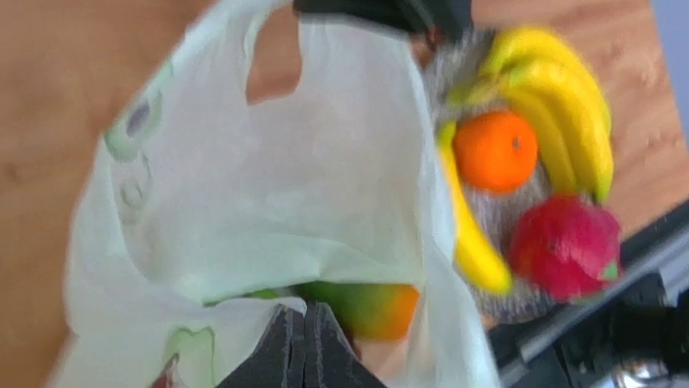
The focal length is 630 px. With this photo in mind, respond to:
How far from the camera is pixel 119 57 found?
42.6cm

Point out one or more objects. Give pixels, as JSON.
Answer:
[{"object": "orange-green mango", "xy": [363, 308]}]

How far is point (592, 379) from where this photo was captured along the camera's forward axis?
26.20 inches

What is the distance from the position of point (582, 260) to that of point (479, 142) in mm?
129

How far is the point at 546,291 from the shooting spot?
1.880 ft

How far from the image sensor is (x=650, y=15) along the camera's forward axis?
81.3 cm

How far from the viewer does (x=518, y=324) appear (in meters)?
0.624

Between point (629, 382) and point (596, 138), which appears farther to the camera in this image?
point (629, 382)

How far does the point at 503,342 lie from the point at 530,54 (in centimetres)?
26.8

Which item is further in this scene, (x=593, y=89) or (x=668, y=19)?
(x=668, y=19)

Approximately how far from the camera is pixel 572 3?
72.3 centimetres

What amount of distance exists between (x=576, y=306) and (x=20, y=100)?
1.814ft

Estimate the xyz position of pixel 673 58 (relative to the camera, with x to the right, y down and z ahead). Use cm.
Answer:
(42.3, -17.4, 85.0)

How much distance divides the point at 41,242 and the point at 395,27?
24.9 centimetres

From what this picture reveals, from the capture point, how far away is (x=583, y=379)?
657mm

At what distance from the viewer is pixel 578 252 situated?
53.1cm

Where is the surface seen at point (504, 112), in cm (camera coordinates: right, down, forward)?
(13.6, -6.9, 55.8)

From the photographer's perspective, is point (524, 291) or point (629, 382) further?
point (629, 382)
